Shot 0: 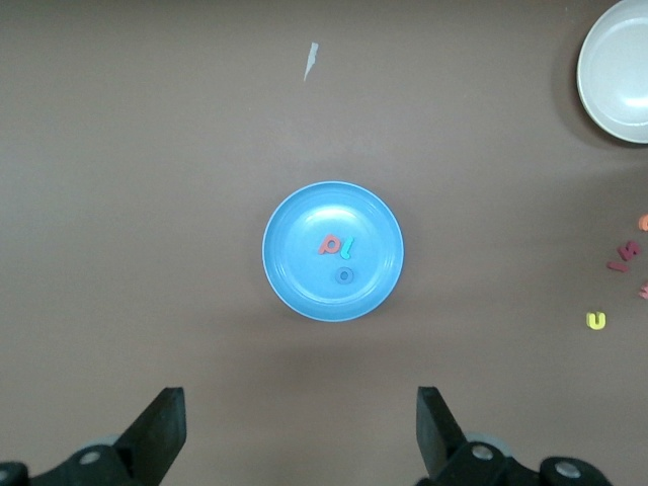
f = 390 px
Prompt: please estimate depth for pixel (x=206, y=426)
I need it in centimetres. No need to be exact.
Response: 59

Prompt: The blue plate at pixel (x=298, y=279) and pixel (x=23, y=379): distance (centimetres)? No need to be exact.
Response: 45

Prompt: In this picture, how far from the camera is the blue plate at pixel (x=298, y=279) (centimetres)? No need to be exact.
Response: 57

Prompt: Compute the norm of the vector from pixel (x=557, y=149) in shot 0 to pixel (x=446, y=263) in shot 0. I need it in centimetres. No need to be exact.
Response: 23

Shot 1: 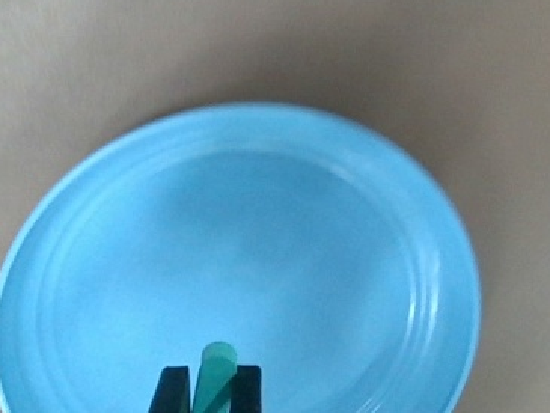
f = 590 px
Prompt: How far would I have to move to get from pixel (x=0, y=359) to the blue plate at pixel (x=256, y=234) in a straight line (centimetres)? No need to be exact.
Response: 11

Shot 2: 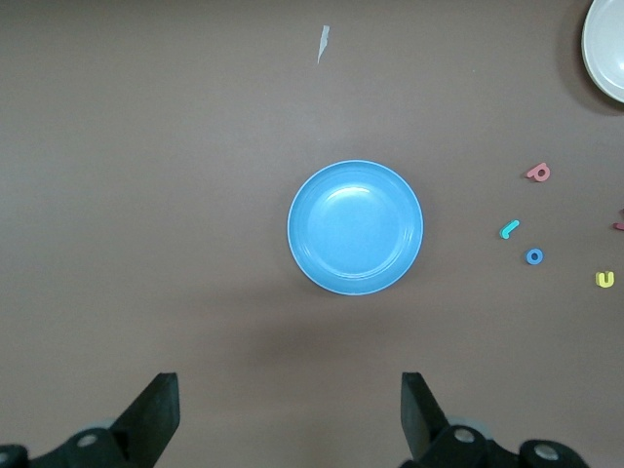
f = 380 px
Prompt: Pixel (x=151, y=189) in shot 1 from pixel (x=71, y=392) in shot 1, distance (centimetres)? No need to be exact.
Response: 9

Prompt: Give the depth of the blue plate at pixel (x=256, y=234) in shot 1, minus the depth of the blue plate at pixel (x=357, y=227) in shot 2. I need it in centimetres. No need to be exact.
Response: -32

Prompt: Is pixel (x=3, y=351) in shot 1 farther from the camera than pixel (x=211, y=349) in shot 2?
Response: No

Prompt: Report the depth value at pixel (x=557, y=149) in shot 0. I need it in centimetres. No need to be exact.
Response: 56

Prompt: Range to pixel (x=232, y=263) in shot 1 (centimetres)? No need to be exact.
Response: 25

